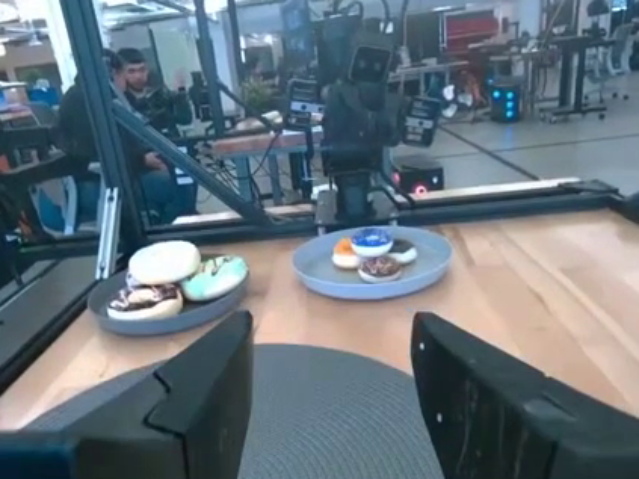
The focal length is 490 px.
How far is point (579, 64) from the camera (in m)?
4.03
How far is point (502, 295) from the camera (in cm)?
50.0
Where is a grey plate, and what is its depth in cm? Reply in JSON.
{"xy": [334, 281], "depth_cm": 57.4}
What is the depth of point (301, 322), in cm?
49.9
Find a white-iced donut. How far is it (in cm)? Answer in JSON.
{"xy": [162, 263], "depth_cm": 56.7}
